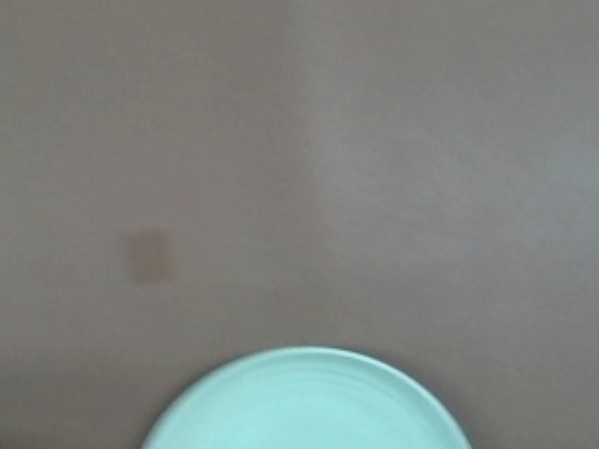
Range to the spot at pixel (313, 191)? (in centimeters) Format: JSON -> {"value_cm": 48.4}
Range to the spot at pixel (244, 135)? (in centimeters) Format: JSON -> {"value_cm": 48.2}
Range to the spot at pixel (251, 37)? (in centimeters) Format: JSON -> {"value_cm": 48.6}
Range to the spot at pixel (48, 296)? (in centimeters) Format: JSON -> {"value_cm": 46.8}
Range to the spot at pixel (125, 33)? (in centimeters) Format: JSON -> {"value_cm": 48.0}
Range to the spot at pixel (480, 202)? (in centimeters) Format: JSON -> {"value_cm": 49.1}
